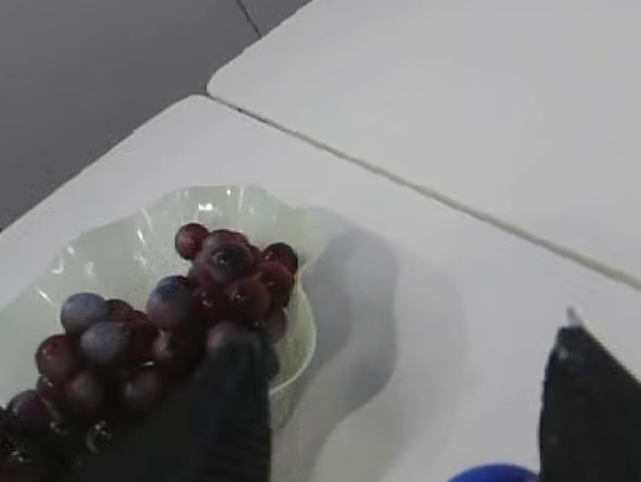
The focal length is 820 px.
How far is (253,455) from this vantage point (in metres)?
0.11

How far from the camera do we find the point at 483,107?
19.70 inches

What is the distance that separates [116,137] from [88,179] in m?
0.40

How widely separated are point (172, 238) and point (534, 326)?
21.9cm

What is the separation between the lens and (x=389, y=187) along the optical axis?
0.49 meters

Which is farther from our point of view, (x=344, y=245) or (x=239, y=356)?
(x=344, y=245)

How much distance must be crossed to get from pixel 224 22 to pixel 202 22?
3.1 cm

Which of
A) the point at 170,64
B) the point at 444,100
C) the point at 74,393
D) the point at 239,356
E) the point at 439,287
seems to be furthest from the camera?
the point at 170,64

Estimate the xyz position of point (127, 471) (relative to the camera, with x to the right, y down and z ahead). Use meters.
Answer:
(-0.019, 0.022, 0.086)

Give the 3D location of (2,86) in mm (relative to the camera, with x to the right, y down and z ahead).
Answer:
(-365, -180, 996)

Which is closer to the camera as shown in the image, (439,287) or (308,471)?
(308,471)

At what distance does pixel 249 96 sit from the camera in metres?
0.68

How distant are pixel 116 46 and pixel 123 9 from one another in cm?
4.6

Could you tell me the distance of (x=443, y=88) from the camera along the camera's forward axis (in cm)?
54.1

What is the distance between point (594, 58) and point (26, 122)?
745 millimetres

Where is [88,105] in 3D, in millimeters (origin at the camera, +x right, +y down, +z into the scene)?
(-285, -169, 1052)

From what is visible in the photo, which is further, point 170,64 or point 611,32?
point 170,64

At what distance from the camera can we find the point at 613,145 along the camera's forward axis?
0.41 m

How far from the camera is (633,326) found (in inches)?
12.94

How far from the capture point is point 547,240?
388 mm

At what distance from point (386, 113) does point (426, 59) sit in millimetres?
62

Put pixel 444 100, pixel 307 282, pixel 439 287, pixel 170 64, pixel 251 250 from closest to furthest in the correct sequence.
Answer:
1. pixel 251 250
2. pixel 439 287
3. pixel 307 282
4. pixel 444 100
5. pixel 170 64

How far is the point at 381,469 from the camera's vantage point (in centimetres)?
34.3
